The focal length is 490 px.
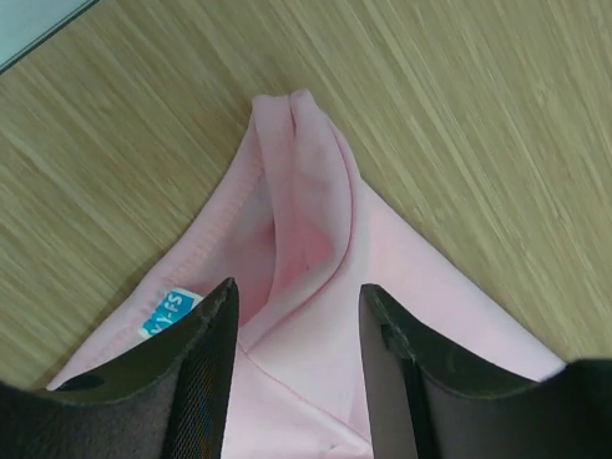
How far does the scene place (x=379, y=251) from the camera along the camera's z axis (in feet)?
0.746

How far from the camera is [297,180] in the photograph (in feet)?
0.621

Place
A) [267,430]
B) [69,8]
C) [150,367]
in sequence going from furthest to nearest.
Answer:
[267,430] → [69,8] → [150,367]

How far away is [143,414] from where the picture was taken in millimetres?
59

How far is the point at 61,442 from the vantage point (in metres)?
0.045

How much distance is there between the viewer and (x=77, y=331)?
18.6 cm

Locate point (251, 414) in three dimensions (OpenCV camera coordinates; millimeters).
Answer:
(-24, 83, 217)

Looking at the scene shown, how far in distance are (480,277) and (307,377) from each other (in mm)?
113

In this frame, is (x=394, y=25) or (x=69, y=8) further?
(x=394, y=25)

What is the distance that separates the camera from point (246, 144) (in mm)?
194

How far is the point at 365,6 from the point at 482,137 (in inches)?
3.36

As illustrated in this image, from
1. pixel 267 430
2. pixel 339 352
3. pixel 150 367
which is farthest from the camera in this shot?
pixel 267 430

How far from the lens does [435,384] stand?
0.235 ft

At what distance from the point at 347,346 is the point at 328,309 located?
24 millimetres

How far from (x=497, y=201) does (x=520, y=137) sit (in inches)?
1.33

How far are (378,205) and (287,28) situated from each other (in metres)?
0.084

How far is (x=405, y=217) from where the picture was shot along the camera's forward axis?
0.230 m

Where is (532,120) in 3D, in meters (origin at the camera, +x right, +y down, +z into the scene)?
(0.116, -0.055, 0.247)

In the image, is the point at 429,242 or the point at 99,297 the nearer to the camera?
the point at 99,297

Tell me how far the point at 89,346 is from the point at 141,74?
0.103m

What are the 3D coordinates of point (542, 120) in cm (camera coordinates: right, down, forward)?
(12.2, -5.6, 24.9)

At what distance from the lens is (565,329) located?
28.9 cm

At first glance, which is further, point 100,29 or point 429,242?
point 429,242
